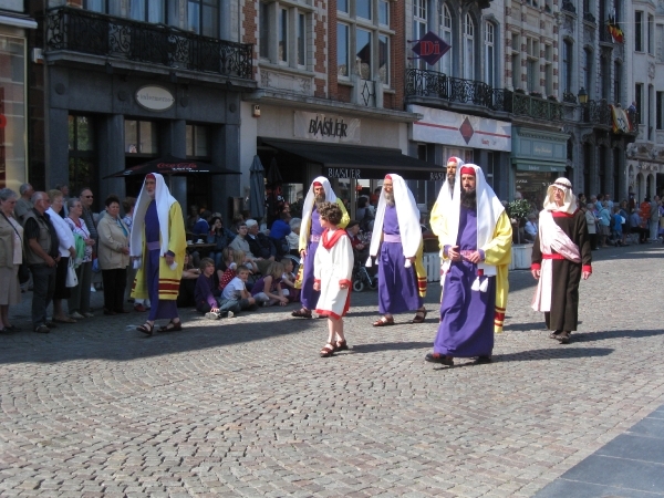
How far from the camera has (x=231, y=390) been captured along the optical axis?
816 centimetres

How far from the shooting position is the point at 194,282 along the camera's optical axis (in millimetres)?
14797

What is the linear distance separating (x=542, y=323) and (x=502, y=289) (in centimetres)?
323

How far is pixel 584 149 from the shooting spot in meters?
44.2

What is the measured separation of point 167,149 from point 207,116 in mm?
1381

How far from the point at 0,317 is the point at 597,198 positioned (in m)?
28.1

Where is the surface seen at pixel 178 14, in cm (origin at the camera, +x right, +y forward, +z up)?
(-341, 2184, 521)

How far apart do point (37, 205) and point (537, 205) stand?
98.4 feet

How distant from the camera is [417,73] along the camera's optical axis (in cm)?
3073

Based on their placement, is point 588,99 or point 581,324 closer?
point 581,324

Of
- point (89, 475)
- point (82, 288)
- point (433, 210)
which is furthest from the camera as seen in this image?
point (82, 288)

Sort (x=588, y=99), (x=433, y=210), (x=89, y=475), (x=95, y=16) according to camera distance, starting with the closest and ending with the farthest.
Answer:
(x=89, y=475) → (x=433, y=210) → (x=95, y=16) → (x=588, y=99)

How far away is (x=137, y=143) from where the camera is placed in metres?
21.2

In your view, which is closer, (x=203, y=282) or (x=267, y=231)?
(x=203, y=282)

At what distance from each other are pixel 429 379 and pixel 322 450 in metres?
2.59

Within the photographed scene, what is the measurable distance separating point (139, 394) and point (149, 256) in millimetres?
3921

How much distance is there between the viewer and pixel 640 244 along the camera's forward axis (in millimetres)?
37094

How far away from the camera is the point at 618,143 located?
154ft

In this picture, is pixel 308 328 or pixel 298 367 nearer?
pixel 298 367

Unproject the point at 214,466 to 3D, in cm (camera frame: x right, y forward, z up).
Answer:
(-70, 585, -129)

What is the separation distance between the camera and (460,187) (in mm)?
9289

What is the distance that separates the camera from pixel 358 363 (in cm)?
947

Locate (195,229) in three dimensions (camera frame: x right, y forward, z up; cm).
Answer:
(-264, 1894, 37)
